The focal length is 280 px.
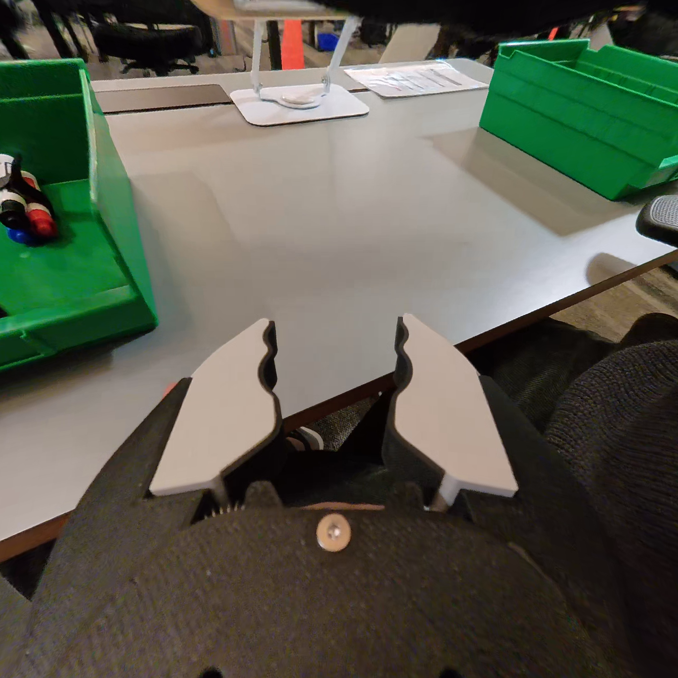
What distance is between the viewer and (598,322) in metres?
1.204

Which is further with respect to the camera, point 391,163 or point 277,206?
point 391,163

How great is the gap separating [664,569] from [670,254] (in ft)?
1.219

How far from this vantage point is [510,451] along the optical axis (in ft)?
0.223

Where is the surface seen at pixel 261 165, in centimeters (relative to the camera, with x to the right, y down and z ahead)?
(-10.6, -23.9, 39.1)

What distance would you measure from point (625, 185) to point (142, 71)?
147.93 inches

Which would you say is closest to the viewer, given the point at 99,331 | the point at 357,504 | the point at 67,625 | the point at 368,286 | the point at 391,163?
the point at 67,625

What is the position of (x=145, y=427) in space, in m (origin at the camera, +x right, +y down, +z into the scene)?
(-0.050, 0.023, 0.073)

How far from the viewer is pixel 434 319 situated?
0.825 ft

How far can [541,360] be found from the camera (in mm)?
299

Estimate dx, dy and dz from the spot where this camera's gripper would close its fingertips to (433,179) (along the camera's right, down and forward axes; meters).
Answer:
(0.132, -0.211, 0.250)

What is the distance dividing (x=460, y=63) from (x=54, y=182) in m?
0.953

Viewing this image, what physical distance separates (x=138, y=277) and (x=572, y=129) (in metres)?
0.553

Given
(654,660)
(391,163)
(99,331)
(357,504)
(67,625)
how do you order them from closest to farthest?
(67,625) < (654,660) < (99,331) < (357,504) < (391,163)

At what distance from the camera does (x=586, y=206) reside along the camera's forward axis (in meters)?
0.375

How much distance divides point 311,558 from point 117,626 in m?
0.028

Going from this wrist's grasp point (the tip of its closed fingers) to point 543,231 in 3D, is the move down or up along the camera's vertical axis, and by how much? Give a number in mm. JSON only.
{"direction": "up", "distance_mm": 119}

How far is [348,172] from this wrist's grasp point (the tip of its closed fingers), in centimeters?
33.3

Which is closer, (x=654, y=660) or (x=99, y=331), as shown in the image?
(x=654, y=660)

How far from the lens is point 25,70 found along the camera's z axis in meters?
0.268

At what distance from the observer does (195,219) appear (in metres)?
0.314

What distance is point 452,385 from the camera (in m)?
0.087

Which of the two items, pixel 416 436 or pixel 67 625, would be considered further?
pixel 416 436

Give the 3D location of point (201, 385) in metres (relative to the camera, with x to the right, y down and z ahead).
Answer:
(-0.042, 0.014, 0.087)

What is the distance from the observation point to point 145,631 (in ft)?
0.130

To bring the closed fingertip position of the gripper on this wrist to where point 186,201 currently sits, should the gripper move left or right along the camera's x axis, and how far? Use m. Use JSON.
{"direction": "left", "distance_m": 0.176}
